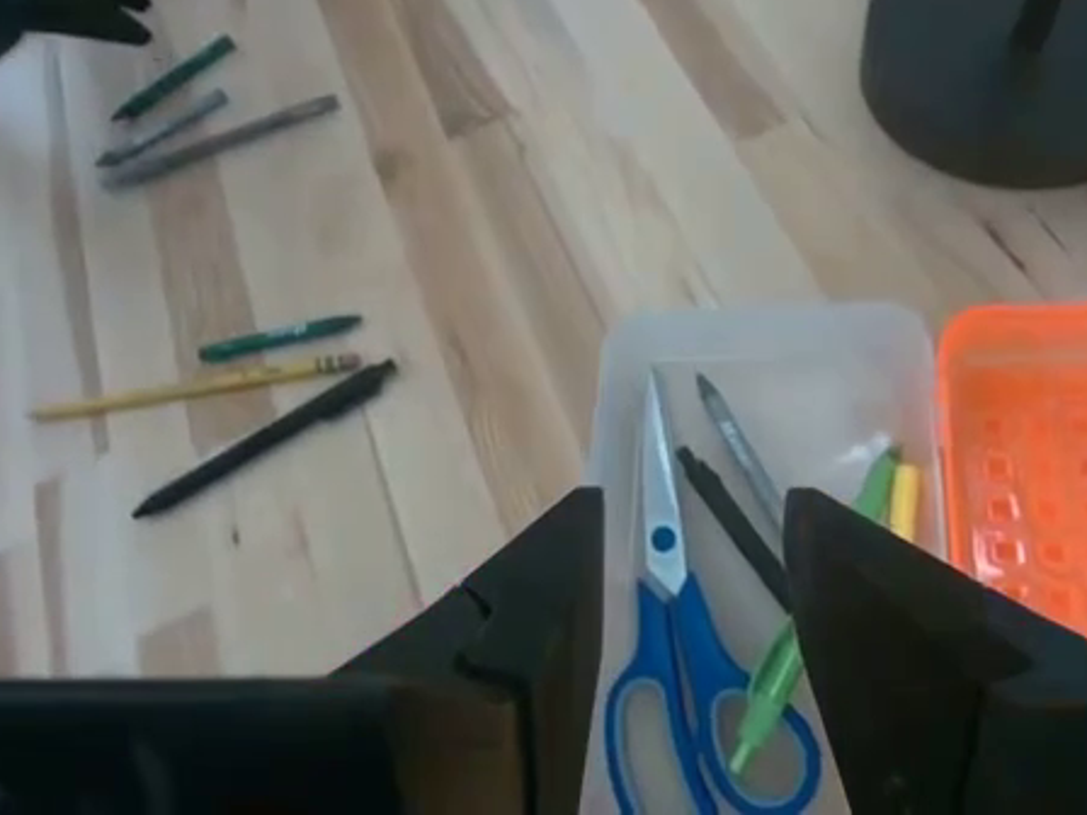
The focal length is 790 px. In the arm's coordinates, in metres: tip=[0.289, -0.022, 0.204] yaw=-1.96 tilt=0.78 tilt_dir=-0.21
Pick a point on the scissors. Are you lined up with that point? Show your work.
Scissors: pixel (670, 634)
Where the gripper would land if it went straight down: (747, 646)
Gap right in the image ≈ -0.029 m
Gap up in the image ≈ 0.004 m
Image right, in the arm's axes = (cos(yaw), sin(yaw)) = (cos(-1.96), sin(-1.96)) = (-0.379, -0.925)
Image up, in the arm's axes = (-sin(yaw), cos(yaw)) = (0.925, -0.379)
Move = gap right × image right + gap up × image up = -0.029 × (-0.379, -0.925) + 0.004 × (0.925, -0.379) = (0.015, 0.025) m
Target = tip + move = (0.289, -0.022) + (0.015, 0.025) = (0.304, 0.003) m
Length of the move = √(0.015² + 0.025²) = 0.029 m
Lined up (within 0.02 m)? 0.029 ≥ 0.02, so no
